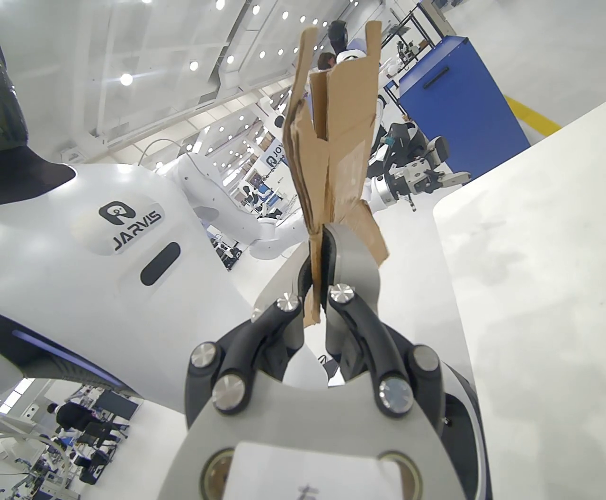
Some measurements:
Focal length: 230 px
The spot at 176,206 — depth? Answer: about 0.32 m
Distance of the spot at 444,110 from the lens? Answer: about 1.25 m
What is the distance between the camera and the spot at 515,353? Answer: about 0.33 m
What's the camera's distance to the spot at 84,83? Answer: about 3.36 m
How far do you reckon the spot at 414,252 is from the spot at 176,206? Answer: about 1.73 m
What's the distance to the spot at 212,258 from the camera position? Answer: about 0.38 m
